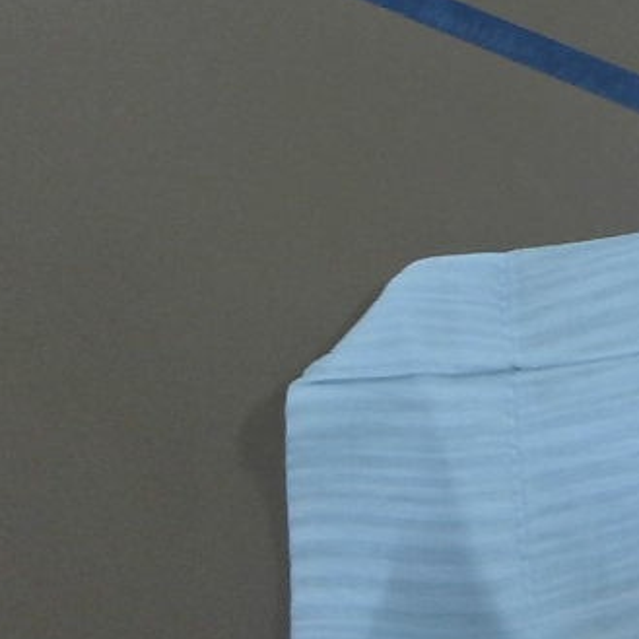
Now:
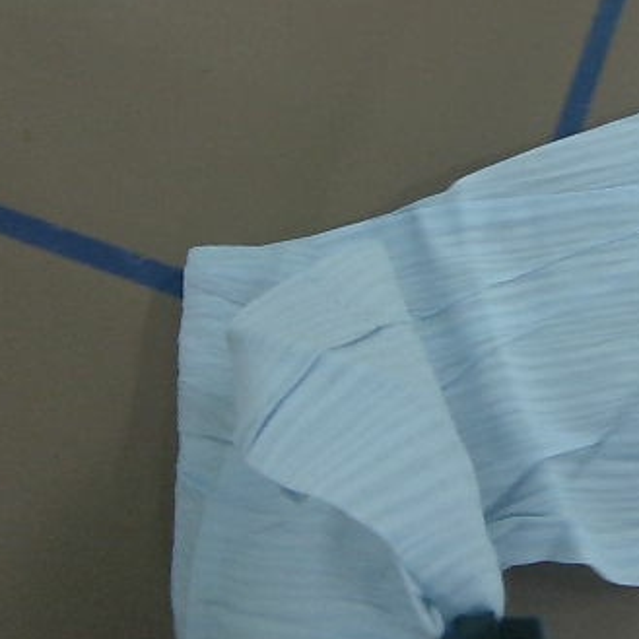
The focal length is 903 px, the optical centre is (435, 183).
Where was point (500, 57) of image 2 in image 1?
out of view
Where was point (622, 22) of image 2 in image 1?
out of view
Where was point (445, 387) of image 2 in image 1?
out of view
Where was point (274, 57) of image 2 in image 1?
out of view
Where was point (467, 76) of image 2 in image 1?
out of view
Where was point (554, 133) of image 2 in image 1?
out of view
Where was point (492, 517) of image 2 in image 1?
out of view
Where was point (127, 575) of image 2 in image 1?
out of view
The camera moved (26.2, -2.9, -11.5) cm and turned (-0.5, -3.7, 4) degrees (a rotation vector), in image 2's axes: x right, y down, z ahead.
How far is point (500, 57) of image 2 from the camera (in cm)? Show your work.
Same point in image 1: out of view, so can't triangulate
Estimated depth ≈ 36.2 cm
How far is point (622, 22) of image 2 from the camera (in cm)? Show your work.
Same point in image 1: out of view, so can't triangulate
Estimated depth ≈ 36.9 cm
